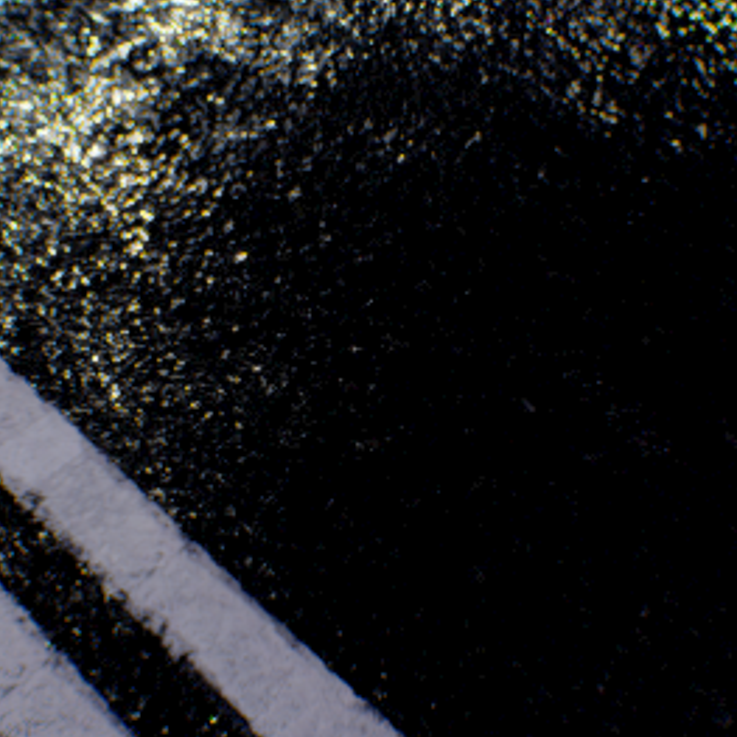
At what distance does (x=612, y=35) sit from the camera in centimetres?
251

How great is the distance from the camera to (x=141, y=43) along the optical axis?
233cm

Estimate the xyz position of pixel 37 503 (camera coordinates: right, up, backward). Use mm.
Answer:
(-538, -218, -1465)

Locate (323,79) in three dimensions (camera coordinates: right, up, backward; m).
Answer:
(-0.12, 0.73, -2.28)

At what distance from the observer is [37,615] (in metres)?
1.35

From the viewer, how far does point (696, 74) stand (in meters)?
2.41

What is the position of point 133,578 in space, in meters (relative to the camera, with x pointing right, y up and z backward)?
(-0.36, -0.32, -1.39)

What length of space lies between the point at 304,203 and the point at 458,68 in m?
0.68

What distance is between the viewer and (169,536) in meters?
1.44

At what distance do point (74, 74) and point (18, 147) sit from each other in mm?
304

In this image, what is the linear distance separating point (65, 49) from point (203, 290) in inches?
36.9

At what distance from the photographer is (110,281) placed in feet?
5.86

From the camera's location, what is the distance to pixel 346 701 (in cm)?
129

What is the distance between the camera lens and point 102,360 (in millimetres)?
1660

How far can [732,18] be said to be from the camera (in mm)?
2613
